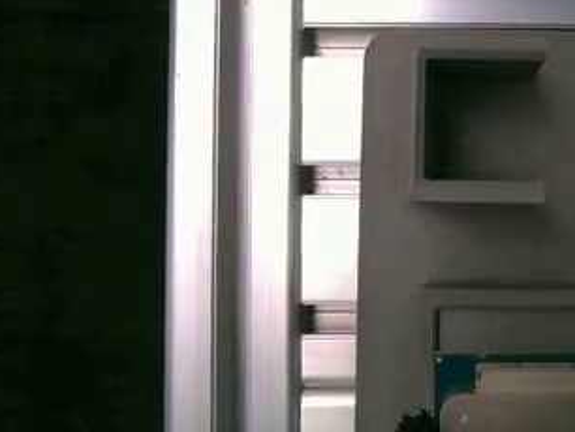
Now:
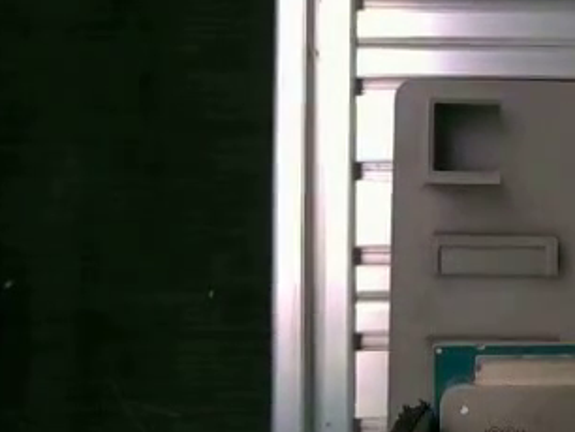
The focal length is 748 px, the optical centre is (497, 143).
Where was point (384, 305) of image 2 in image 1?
[347, 398]
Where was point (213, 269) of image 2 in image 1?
hidden
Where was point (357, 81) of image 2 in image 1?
[306, 34]
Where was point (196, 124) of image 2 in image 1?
hidden
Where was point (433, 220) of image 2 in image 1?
[426, 263]
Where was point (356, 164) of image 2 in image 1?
[302, 168]
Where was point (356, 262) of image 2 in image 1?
[302, 327]
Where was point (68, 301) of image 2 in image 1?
[29, 326]
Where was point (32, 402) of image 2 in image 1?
out of view
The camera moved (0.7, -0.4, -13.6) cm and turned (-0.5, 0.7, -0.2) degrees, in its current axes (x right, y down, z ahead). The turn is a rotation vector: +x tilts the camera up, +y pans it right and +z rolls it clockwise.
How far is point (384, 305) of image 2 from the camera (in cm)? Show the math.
Match in image 1: (347, 398)
Lens distortion: small
Corrected for the turn = (347, 398) rotated by (0.5, -0.7, 0.2) degrees = (337, 391)
Parallax in y = 391 - 305 = 86 px
Pixels from centre = 391 - 143 = 248 px
Depth = (focal length × move down - pixels from centre × move ahead) / parallax = (748 × (-0.4) - 248 × (-13.6)) / 86 = (-299.2 - (-3372.8)) / 86 = 3073.6 / 86 = 35.7 cm
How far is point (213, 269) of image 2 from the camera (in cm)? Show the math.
Match in image 1: hidden, so can't triangulate
Depth by eye ≈ 115.5 cm
